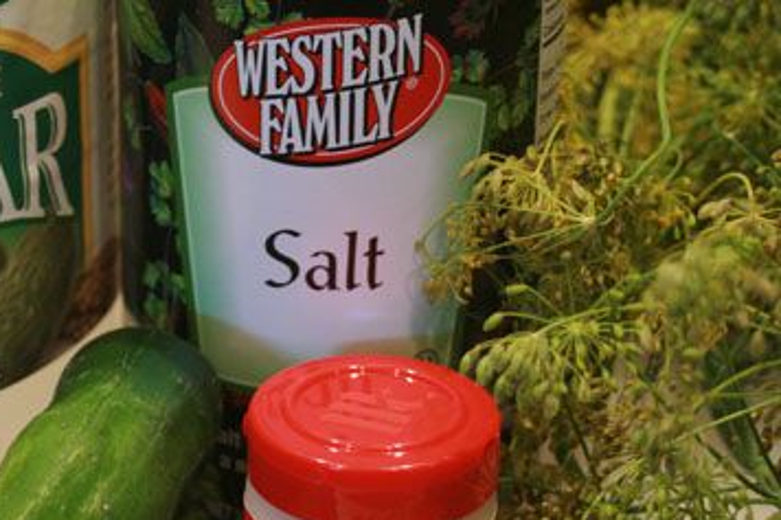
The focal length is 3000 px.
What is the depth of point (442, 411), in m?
0.564
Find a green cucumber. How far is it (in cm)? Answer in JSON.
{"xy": [66, 518], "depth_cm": 54.9}
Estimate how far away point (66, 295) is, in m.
0.654
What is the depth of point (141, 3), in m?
0.590
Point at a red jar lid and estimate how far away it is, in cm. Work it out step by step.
Location: (374, 444)
Edges: (246, 437), (496, 450)
Apparent size = √((496 − 246)² + (450 − 437)²) = 250 px
Real size ≈ 4.6 cm
Depth = focal length × real size ÷ apparent size = 3000 × 4.6 ÷ 250 = 55.2 cm
